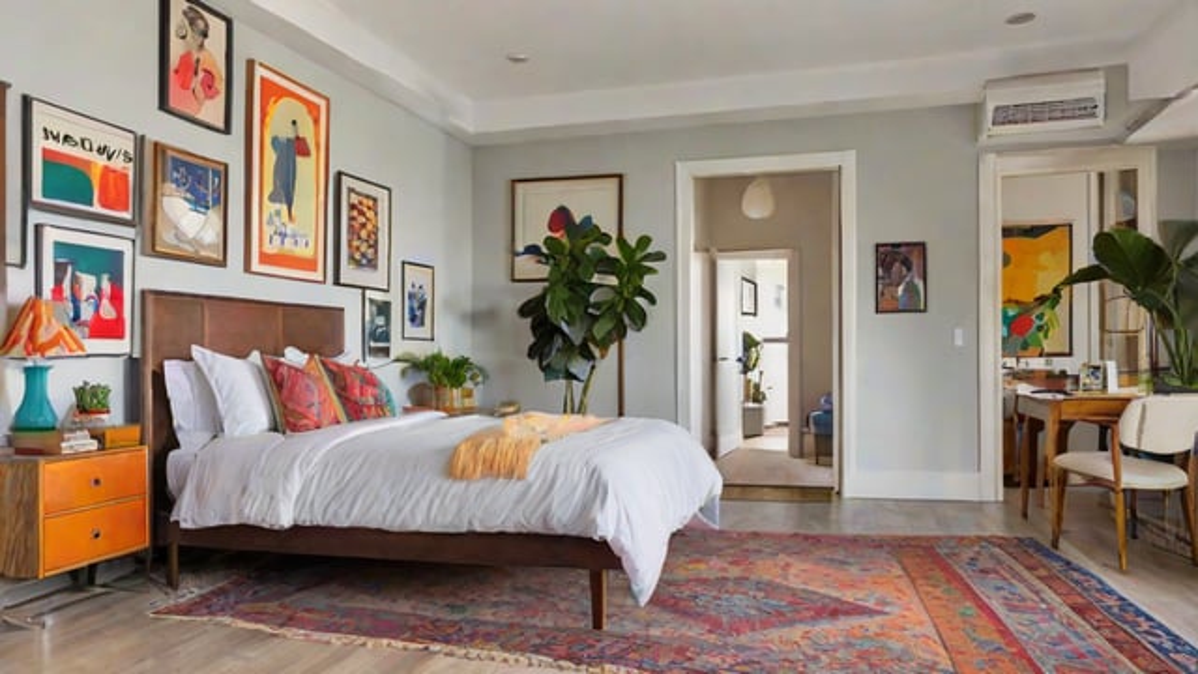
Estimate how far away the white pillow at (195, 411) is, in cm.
350.8
